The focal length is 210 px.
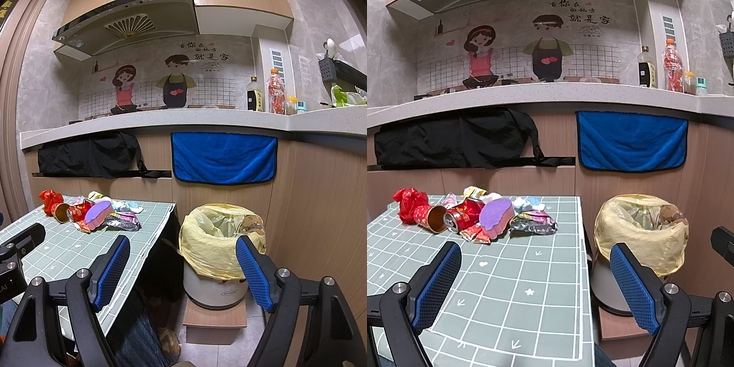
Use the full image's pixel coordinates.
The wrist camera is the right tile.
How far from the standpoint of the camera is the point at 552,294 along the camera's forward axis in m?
0.297

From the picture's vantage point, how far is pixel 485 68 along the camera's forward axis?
3.415 ft

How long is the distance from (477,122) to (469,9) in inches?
38.84

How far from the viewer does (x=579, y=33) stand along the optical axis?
0.950 meters

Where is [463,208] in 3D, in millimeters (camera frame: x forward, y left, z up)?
(478, 207, -62)

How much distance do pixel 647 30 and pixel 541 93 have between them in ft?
2.732

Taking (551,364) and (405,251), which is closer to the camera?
(551,364)

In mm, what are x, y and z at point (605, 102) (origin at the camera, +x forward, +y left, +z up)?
(536, -151, 220)

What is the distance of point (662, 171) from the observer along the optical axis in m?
0.608

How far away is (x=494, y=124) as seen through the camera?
57.6 cm

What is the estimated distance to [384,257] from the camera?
333mm

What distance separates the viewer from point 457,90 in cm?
108.7

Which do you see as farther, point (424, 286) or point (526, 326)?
point (526, 326)

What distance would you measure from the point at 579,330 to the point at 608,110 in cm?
53.4

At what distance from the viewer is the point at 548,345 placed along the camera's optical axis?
0.209m

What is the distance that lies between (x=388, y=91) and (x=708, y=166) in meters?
1.456

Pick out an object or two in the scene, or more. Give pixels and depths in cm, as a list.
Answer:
- tipped paper cup (430, 217): 43.3 cm
- red plastic bag (408, 202): 44.7 cm
- pale countertop (520, 94): 53.6 cm
- black cloth (455, 139): 59.0 cm
- crumpled foil wrapper (534, 224): 44.8 cm
- crushed red can (462, 215): 44.3 cm

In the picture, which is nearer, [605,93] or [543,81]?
[605,93]
